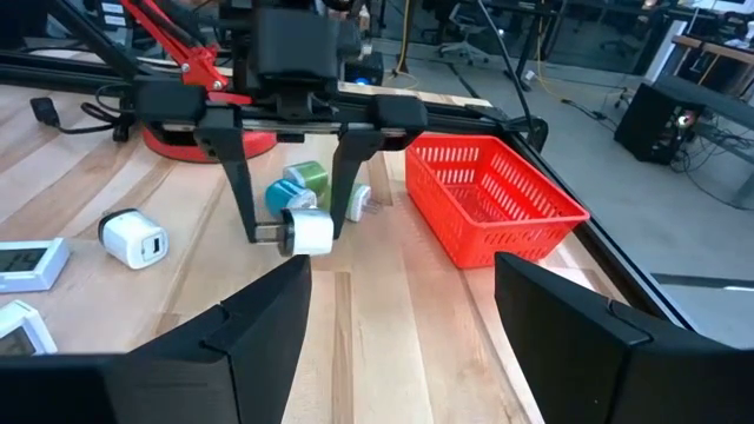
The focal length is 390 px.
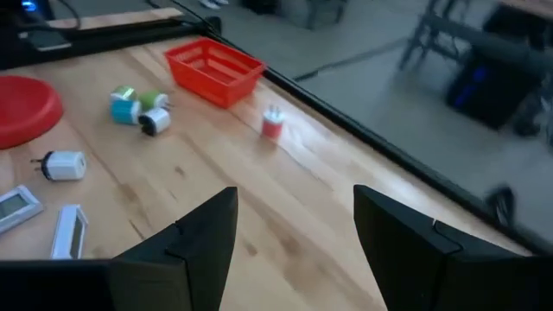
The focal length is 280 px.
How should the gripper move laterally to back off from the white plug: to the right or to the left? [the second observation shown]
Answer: right
